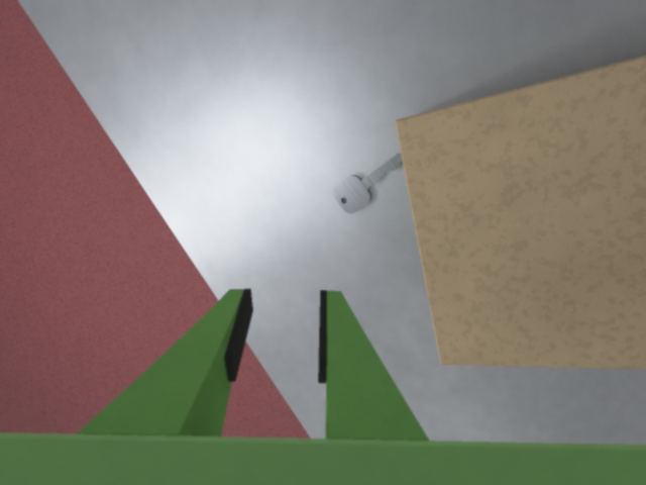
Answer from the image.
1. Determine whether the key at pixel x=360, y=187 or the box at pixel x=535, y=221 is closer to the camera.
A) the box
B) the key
A
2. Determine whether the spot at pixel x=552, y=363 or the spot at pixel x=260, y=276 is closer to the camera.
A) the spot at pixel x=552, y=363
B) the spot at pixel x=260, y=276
A
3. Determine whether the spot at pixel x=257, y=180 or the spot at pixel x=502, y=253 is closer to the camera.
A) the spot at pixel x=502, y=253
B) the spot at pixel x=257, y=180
A
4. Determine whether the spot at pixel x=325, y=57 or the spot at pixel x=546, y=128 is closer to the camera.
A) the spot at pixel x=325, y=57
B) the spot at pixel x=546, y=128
B
